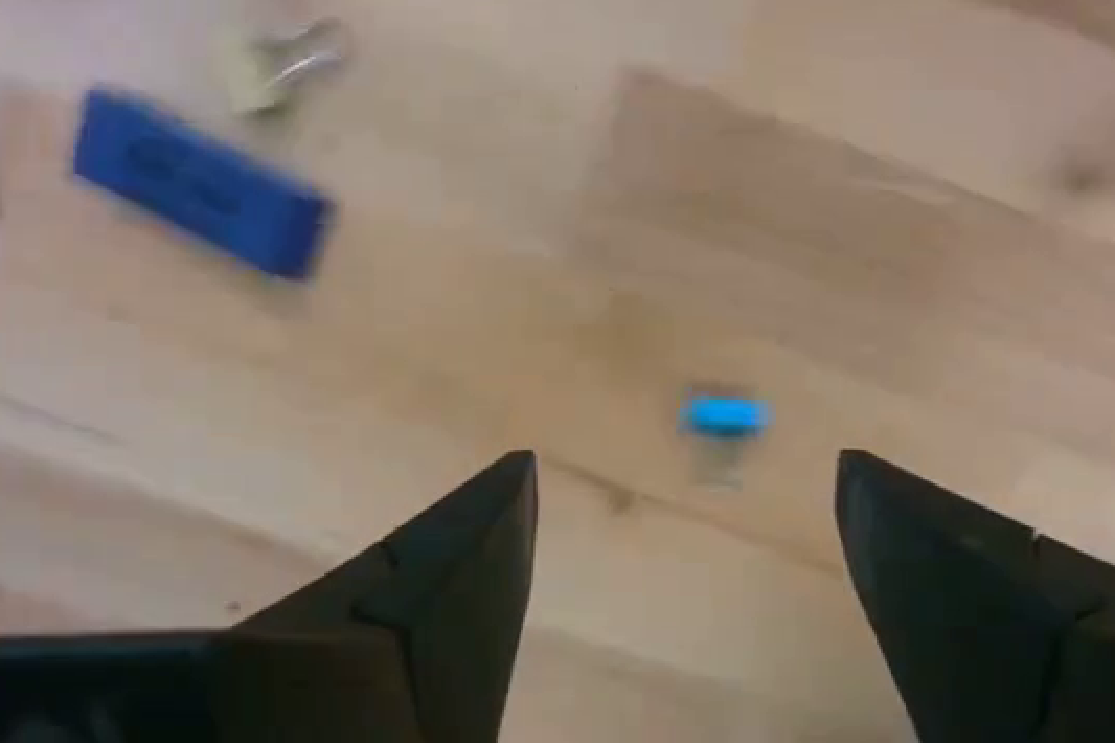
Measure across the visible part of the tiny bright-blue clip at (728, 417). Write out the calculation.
Physical span ≈ 1.8 cm
Endpoints: (680, 417), (766, 417)
Span in the image = 766 - 680 = 86 px
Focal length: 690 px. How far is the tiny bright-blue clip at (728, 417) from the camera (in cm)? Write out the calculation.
Depth = focal length · physical span / span in the image = 690 · 1.8 / 86 = 14.4 cm
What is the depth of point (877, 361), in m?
0.14
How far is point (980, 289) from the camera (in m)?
0.13
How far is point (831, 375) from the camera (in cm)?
14.1
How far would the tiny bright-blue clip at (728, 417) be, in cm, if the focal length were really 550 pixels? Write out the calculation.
Depth = focal length · physical span / span in the image = 550 · 1.8 / 86 = 11.5 cm
